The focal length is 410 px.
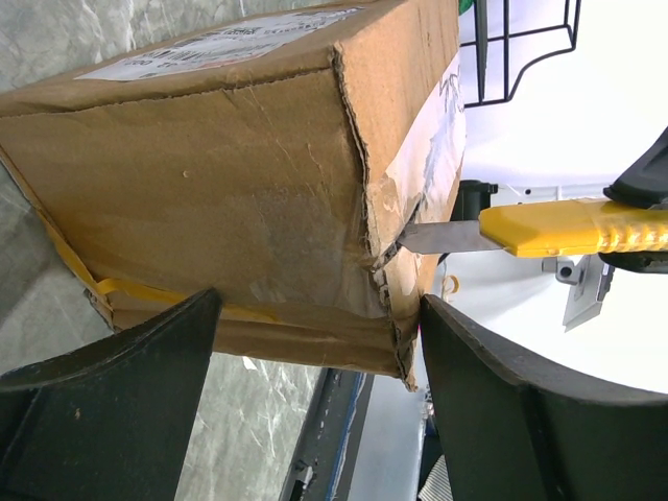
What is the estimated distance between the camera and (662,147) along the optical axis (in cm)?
12.1

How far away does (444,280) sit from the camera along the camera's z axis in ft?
3.820

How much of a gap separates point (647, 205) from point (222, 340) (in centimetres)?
14.6

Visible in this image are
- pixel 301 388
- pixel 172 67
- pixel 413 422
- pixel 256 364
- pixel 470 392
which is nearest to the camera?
pixel 470 392

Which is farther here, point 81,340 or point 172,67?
point 81,340

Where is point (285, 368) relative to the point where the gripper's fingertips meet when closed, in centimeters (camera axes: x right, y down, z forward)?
(-3.3, 7.9, 19.0)

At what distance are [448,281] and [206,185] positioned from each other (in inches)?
44.92

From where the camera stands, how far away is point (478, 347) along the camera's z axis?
0.094 meters

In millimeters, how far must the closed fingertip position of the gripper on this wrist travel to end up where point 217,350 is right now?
51

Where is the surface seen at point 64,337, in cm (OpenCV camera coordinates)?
(-11.2, 3.5, 16.9)

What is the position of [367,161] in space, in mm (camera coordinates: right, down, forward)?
(8, -21, 95)

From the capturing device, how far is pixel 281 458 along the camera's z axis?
13.16 inches

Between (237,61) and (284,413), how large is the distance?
0.986 feet

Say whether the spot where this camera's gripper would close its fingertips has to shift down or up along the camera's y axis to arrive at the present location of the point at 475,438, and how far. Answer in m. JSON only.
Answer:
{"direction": "down", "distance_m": 0.023}

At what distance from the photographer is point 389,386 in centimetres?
63.1

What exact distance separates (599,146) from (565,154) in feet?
0.193

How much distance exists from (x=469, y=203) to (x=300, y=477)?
0.391m

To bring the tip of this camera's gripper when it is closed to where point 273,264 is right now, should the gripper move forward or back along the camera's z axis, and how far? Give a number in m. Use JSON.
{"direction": "back", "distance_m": 0.025}

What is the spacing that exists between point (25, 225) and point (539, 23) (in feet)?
2.439

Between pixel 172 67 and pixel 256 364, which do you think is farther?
pixel 256 364

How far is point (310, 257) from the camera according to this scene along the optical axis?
11.6 cm

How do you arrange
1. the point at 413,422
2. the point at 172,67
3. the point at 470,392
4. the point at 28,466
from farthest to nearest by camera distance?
the point at 413,422 → the point at 172,67 → the point at 470,392 → the point at 28,466

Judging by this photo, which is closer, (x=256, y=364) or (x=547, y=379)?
(x=547, y=379)

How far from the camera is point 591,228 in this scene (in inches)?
4.20

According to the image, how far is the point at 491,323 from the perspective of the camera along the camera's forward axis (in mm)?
1294

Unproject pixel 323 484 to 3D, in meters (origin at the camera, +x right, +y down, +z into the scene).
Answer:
(-0.010, 0.230, 0.403)

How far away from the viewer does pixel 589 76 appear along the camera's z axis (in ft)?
2.265
